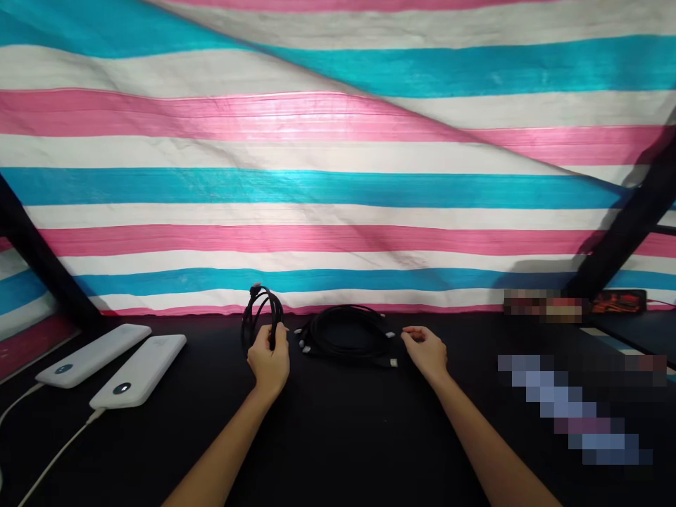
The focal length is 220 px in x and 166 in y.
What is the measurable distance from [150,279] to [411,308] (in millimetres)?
606

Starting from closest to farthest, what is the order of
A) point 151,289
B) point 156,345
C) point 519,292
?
point 156,345 < point 151,289 < point 519,292

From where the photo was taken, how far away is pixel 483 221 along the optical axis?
0.44m

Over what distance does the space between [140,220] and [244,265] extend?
0.21 m

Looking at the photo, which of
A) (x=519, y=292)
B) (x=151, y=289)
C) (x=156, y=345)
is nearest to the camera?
(x=156, y=345)

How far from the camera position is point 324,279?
511 mm

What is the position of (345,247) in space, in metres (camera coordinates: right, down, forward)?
(0.014, -0.017, 0.461)

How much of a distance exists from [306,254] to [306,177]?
0.20 m

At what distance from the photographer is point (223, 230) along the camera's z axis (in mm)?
417

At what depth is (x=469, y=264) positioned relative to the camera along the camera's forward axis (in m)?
0.51

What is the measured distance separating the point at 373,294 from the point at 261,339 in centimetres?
29.1

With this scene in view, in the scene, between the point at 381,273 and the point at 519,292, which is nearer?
the point at 381,273

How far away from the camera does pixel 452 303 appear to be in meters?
0.56

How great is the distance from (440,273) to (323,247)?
28.3 centimetres

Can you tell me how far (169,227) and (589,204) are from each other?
0.79m

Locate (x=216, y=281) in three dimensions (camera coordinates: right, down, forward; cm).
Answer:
(-27.6, 8.5, 49.1)

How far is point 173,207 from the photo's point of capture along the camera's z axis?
0.39 meters

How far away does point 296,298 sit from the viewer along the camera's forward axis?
522 millimetres

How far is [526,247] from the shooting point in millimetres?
492

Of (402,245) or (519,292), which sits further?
(519,292)

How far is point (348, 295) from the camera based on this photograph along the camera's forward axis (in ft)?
1.76

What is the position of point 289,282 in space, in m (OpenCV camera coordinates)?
(-0.113, 0.090, 0.508)
